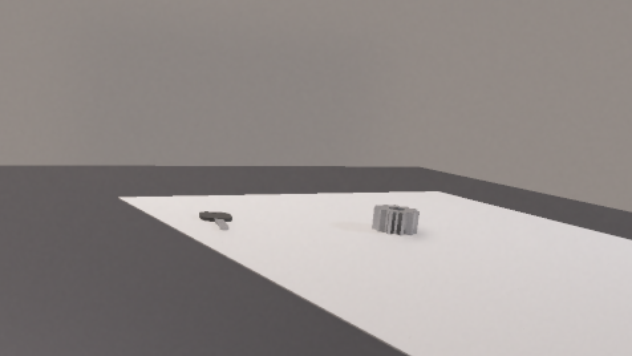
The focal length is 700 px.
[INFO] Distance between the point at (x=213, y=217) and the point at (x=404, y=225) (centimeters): 15.3 centimetres
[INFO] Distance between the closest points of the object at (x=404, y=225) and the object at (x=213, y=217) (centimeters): 11.6 centimetres
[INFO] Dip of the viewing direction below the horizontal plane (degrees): 8 degrees
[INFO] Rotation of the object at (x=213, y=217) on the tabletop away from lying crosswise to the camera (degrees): 73 degrees
